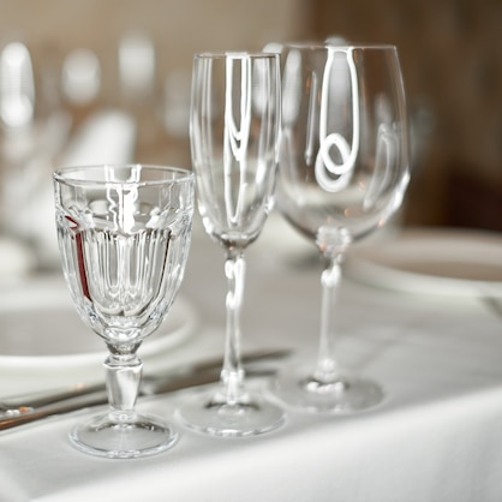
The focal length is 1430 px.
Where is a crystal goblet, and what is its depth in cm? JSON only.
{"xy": [124, 282], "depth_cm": 79.6}
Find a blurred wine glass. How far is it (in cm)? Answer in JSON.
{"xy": [338, 184], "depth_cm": 89.4}
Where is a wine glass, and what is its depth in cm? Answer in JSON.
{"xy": [235, 208], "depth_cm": 84.8}
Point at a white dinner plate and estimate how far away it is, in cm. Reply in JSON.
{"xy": [19, 327], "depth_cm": 103.5}
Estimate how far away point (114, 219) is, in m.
0.788
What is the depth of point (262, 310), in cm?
110.3
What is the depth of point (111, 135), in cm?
134.9
